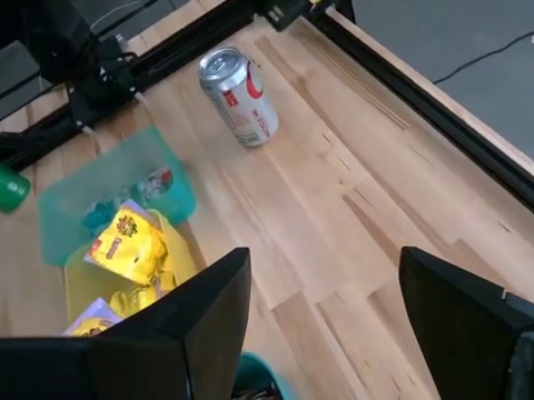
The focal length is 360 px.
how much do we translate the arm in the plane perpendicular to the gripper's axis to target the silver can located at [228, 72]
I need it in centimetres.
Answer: Left 8.7 centimetres; up 4.8 centimetres
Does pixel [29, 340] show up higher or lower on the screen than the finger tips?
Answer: Lower
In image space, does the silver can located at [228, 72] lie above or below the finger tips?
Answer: Above
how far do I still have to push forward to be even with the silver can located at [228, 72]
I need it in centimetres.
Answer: 33.1 centimetres
